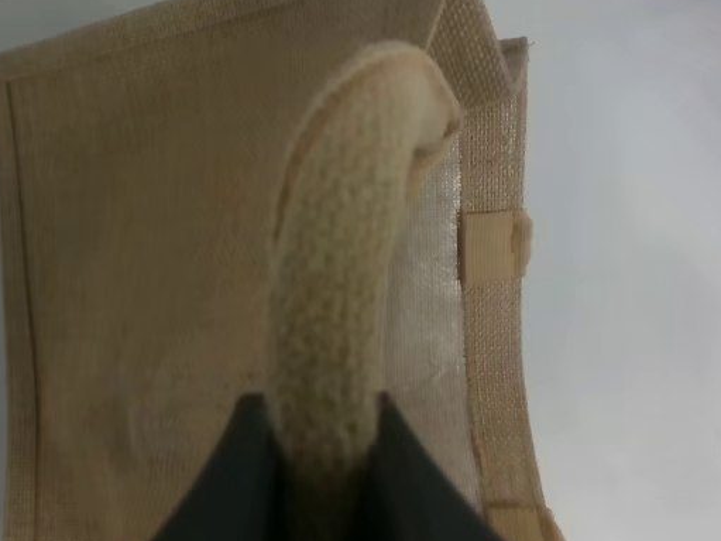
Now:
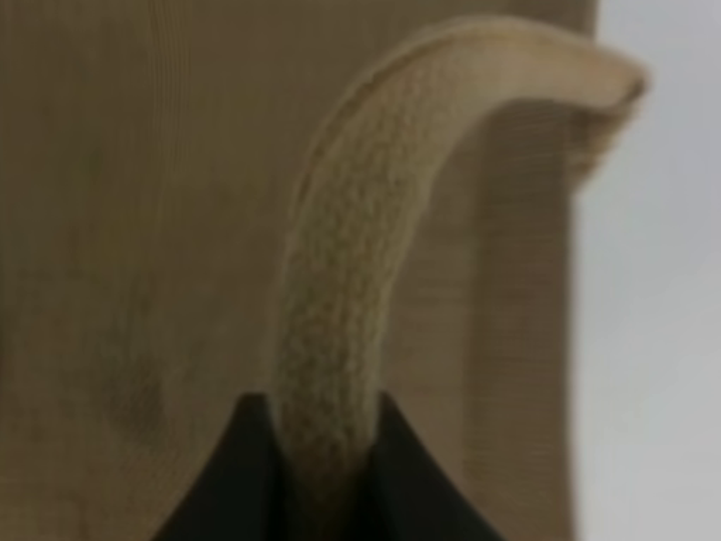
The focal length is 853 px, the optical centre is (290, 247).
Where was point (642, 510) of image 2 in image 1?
[631, 521]
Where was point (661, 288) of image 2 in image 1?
[632, 321]
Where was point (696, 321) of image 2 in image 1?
[666, 350]
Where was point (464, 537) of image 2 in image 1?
on the gripper
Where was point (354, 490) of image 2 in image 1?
on the gripper
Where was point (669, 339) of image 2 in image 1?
[644, 366]
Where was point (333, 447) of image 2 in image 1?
moved
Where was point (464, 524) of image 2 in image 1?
on the gripper
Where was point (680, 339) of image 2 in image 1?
[654, 366]
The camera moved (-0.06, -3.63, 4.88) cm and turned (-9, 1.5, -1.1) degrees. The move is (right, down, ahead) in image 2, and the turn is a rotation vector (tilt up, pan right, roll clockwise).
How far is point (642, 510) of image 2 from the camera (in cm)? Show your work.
Same point in image 1: (631, 521)
Lens distortion: small
With the camera's turn undone = (631, 521) rotated by (9, -1.5, 1.1) degrees = (590, 383)
Shift in y = 383 - 510 = -127 px
Pixels from centre = 383 - 247 = 136 px
Depth = (focal length * move down - pixels from centre * move ahead) / shift = (853 * (-3.63) - 136 * 4.88) / (-127) = (-3096.39 - 663.68) / (-127) = -3760.07 / (-127) = 29.6 cm
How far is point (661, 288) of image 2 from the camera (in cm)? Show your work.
Same point in image 1: (632, 321)
Lens distortion: small
With the camera's turn undone = (632, 321) rotated by (9, -1.5, 1.1) degrees = (606, 193)
Shift in y = 193 - 288 = -95 px
Pixels from centre = 193 - 247 = -54 px
Depth = (focal length * move down - pixels from centre * move ahead) / shift = (853 * (-3.63) - (-54) * 4.88) / (-95) = (-3096.39 - (-263.52)) / (-95) = -2832.87 / (-95) = 29.8 cm
